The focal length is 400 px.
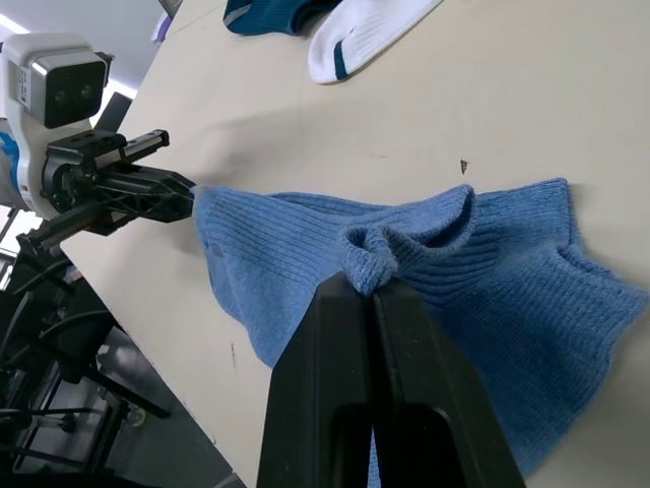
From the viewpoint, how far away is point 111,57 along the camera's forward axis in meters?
0.250

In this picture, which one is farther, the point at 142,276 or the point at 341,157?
the point at 142,276

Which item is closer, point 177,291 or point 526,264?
point 526,264

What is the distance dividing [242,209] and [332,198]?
44 mm

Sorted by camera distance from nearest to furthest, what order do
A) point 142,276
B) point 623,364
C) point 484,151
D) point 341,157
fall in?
point 623,364 < point 484,151 < point 341,157 < point 142,276

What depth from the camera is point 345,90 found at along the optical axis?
24.5 cm

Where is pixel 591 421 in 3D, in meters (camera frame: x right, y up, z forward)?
(0.071, -0.048, 0.106)

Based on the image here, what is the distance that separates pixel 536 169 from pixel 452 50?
90mm

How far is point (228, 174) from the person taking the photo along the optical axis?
30.9 cm

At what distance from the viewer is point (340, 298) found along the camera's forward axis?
0.076m

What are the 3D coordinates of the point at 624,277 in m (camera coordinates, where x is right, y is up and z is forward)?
(0.085, -0.010, 0.112)

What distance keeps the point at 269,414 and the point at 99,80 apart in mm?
257

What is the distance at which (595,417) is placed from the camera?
105mm

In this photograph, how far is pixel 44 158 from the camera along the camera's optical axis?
24.6 centimetres

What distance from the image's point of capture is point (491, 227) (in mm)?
138

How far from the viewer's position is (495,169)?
0.153m

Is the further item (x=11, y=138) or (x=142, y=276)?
(x=142, y=276)

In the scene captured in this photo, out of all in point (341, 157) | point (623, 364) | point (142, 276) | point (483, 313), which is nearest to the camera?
point (623, 364)

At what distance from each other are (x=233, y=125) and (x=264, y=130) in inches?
2.15

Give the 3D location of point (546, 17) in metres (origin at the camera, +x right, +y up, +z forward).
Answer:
(0.093, 0.095, 0.165)

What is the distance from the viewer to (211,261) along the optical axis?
0.692 ft

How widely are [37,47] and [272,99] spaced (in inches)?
5.86

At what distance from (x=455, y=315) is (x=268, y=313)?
8.5 centimetres
